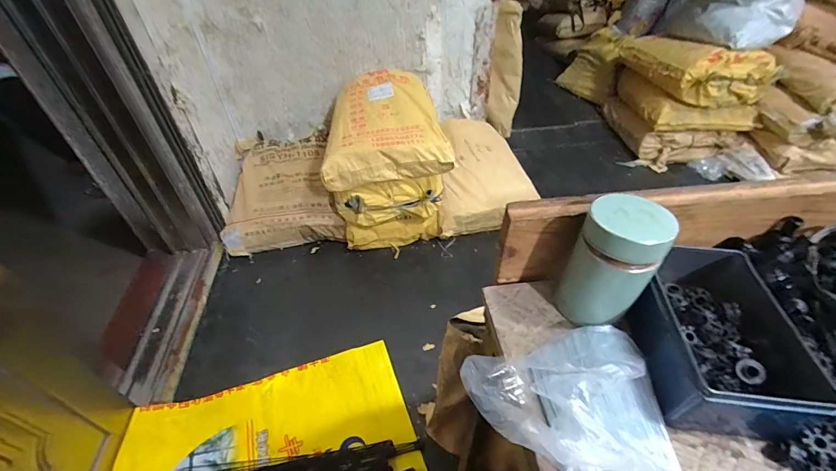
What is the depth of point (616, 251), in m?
0.307
